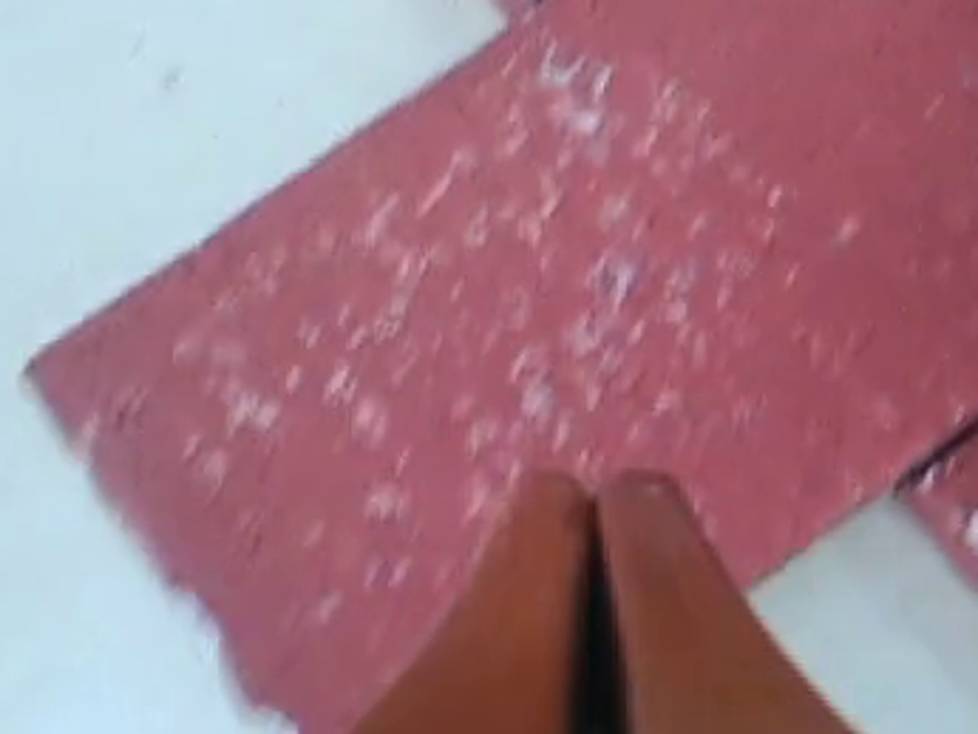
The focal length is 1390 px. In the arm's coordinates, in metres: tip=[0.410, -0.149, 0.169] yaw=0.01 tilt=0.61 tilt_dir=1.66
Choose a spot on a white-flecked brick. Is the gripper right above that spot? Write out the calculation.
White-flecked brick: at (610, 279)
Going straight down, the gripper lands at: (625, 572)
Error right in the picture ≈ -0.002 m
Error up in the picture ≈ 0.053 m
Picture right, in the arm's axes = (cos(yaw), sin(yaw)) = (cos(0.01), sin(0.01)) = (1.000, 0.010)
Picture up, in the arm's axes = (-sin(yaw), cos(yaw)) = (-0.010, 1.000)
Move = error right × picture right + error up × picture up = -0.002 × (1.000, 0.010) + 0.053 × (-0.010, 1.000) = (-0.003, 0.053) m
New position = tip + move = (0.410, -0.149) + (-0.003, 0.053) = (0.407, -0.096) m
Distance to move = √((-0.003)² + 0.053²) = 0.053 m
Lined up (within 0.02 m)? 0.053 ≥ 0.02, so no
